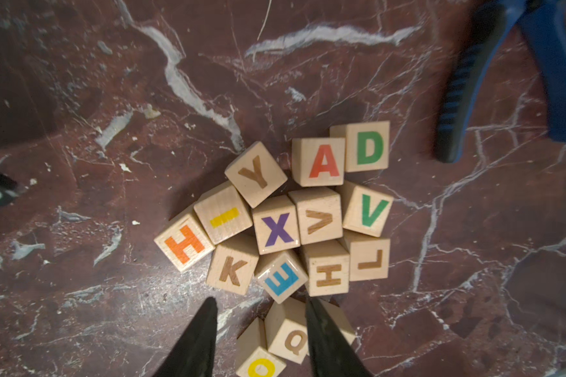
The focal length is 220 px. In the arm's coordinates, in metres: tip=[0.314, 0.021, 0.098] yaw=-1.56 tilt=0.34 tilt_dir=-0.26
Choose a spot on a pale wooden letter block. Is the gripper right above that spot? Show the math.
Pale wooden letter block: pixel (234, 256)
Spot straight below the gripper: (254, 248)
Gap right in the picture ~ -0.013 m
Gap up in the picture ~ -0.004 m
Picture right, in the arm's axes = (cos(yaw), sin(yaw)) = (cos(-1.56), sin(-1.56)) = (0.011, -1.000)
Picture up, in the arm's axes = (-sin(yaw), cos(yaw)) = (1.000, 0.011)
Move = gap right * picture right + gap up * picture up = -0.013 * (0.011, -1.000) + (-0.004) * (1.000, 0.011) = (-0.004, 0.013) m
New position = tip + move = (0.314, 0.021) + (-0.004, 0.013) = (0.310, 0.034) m
Length of the move = sqrt((-0.004)**2 + 0.013**2) = 0.014 m
Lined up (within 0.02 m)? 0.014 < 0.02, so yes
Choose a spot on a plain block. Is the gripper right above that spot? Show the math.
Plain block: pixel (256, 174)
Spot straight below the gripper: (254, 248)
Gap right in the picture ~ 0.001 m
Gap up in the picture ~ 0.049 m
Picture right, in the arm's axes = (cos(yaw), sin(yaw)) = (cos(-1.56), sin(-1.56)) = (0.011, -1.000)
Picture up, in the arm's axes = (-sin(yaw), cos(yaw)) = (1.000, 0.011)
Move = gap right * picture right + gap up * picture up = 0.001 * (0.011, -1.000) + 0.049 * (1.000, 0.011) = (0.049, 0.000) m
New position = tip + move = (0.314, 0.021) + (0.049, 0.000) = (0.363, 0.021) m
Length of the move = sqrt(0.049**2 + 0.000**2) = 0.049 m
Lined up (within 0.02 m)? 0.049 >= 0.02, so no
